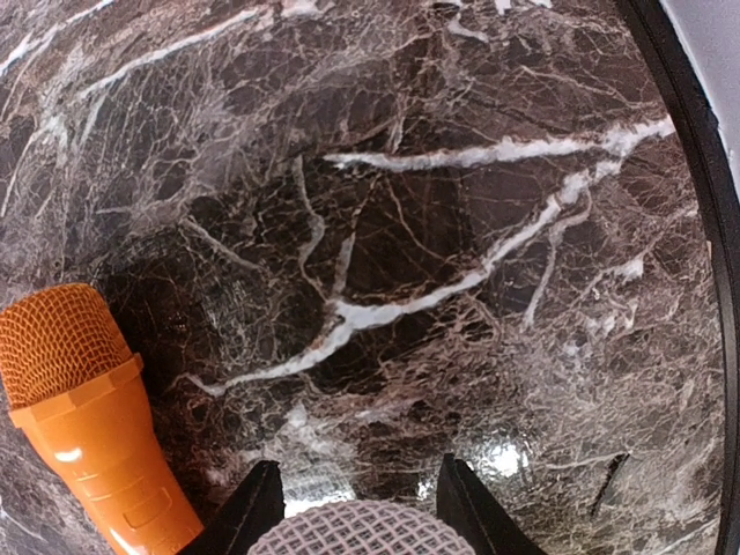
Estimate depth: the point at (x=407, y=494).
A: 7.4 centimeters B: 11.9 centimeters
B
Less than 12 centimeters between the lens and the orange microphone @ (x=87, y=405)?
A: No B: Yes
B
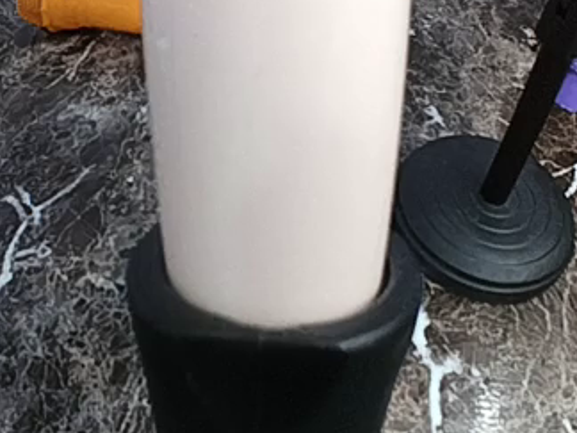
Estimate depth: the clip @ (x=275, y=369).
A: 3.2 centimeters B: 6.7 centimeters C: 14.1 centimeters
B
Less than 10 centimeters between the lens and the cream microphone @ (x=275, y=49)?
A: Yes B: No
A
